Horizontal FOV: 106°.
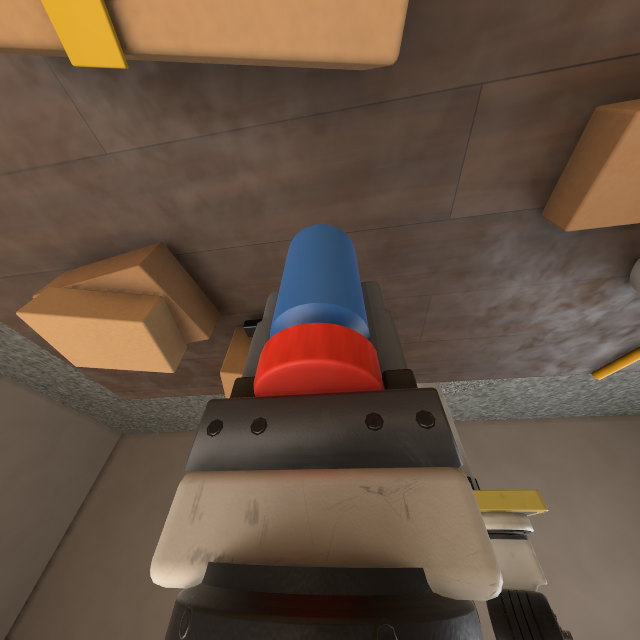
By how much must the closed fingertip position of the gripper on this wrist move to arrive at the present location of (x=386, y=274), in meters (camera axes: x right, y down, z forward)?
(0.096, -0.055, 0.222)

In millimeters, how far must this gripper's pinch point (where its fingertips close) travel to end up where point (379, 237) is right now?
218

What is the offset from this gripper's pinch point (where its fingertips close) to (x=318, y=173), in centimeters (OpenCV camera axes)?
(-0.4, -14.8, 13.0)

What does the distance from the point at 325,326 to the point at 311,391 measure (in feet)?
0.066

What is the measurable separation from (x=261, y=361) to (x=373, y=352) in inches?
1.37

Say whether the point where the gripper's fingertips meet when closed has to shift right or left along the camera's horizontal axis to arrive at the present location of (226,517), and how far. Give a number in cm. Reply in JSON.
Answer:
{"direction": "left", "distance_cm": 2.3}

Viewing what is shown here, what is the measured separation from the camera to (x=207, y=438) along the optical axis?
66 mm

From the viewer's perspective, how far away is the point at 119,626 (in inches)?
76.78

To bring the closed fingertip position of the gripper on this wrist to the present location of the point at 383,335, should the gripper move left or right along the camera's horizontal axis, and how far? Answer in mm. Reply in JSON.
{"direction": "right", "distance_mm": 23}

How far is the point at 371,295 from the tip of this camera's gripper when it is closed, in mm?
28

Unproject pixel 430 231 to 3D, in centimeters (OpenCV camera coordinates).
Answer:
(14.1, -11.3, 30.4)

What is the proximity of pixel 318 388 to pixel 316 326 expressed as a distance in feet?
0.060

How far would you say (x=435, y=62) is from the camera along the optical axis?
0.656 feet

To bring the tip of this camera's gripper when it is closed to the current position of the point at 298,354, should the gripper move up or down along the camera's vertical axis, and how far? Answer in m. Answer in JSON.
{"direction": "down", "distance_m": 0.021}

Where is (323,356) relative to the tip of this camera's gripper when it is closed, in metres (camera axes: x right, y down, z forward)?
(-0.002, 0.022, -0.069)

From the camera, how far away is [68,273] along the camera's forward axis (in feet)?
1.124

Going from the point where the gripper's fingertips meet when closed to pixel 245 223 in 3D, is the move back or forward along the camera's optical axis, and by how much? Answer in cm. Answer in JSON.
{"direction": "forward", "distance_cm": 17.1}

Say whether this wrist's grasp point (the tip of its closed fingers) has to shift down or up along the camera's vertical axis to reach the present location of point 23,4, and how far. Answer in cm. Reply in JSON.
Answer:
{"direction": "up", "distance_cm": 12.3}

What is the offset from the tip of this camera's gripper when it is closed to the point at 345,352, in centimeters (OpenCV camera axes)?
(0.4, 2.1, -6.6)

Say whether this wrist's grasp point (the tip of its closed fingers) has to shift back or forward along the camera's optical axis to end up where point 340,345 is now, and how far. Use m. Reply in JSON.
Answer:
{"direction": "back", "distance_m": 0.064}
